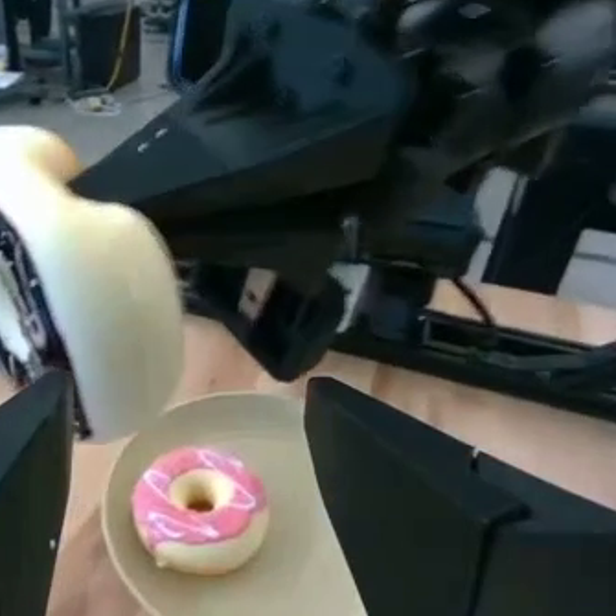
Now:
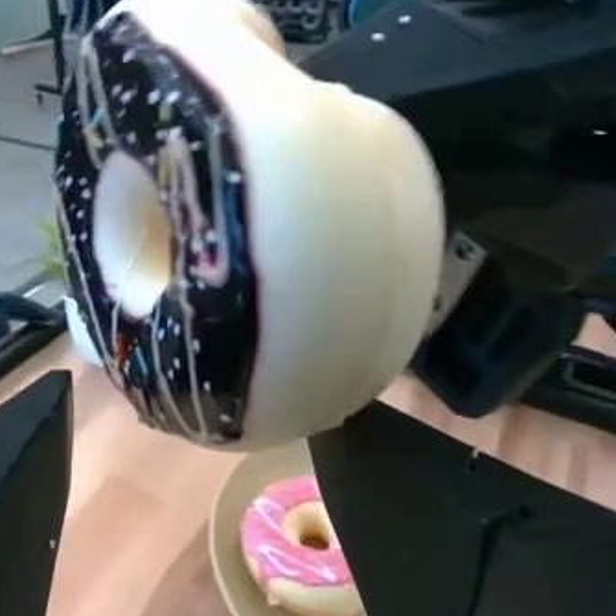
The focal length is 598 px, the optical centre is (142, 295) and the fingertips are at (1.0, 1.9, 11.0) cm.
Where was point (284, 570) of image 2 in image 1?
[169, 534]
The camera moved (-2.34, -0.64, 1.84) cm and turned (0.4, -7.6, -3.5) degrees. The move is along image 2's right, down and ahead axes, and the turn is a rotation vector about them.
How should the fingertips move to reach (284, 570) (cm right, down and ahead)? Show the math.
Match in image 1: (169, 534)
Lens distortion: small
Corrected for the turn = (169, 534) rotated by (-0.4, 7.6, 3.5) degrees = (234, 546)
Shift in x = 234 - 284 = -50 px
Pixels from centre = 234 - 142 = 92 px
Depth = (focal length * move right - pixels from centre * move ahead) / shift = (598 * (-2.34) - 92 * 1.84) / (-50) = (-1399.32 - 169.28) / (-50) = -1568.6 / (-50) = 31.4 cm
Right of the camera ≈ 7.5 cm
Down from the camera ≈ 14.6 cm
Offset = (right, down, depth) - fingertips = (7.5, 14.6, 31.4) - (1.0, 1.9, 11.0) = (6.5, 12.7, 20.4) cm
Between the fingers? no
